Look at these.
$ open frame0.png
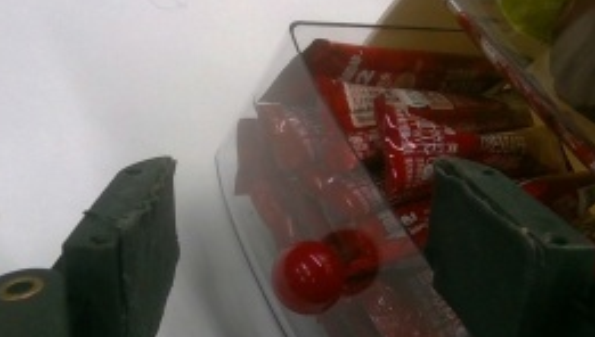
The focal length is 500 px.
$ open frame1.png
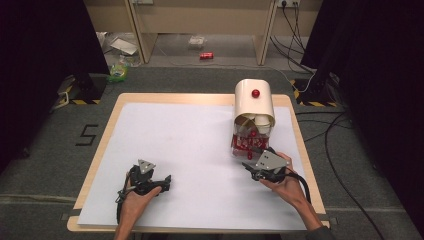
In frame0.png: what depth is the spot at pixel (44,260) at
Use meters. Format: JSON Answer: {"estimate_m": 0.146}
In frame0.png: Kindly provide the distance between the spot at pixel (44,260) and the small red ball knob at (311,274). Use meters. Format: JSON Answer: {"estimate_m": 0.091}
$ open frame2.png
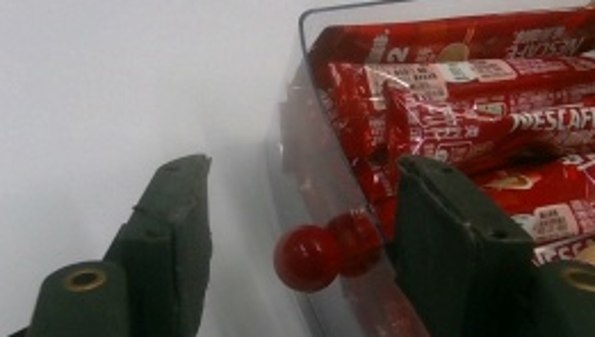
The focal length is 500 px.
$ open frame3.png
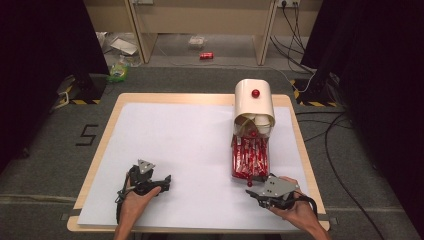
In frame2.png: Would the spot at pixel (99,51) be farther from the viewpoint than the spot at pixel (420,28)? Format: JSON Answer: {"estimate": true}
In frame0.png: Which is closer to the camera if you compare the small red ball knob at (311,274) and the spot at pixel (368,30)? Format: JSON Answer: {"estimate": "small red ball knob at (311,274)"}
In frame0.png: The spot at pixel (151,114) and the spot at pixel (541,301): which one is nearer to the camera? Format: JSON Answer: {"estimate": "spot at pixel (541,301)"}
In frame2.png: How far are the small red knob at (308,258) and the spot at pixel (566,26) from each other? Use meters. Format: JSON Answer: {"estimate_m": 0.131}
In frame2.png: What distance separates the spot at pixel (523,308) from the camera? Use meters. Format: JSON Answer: {"estimate_m": 0.073}
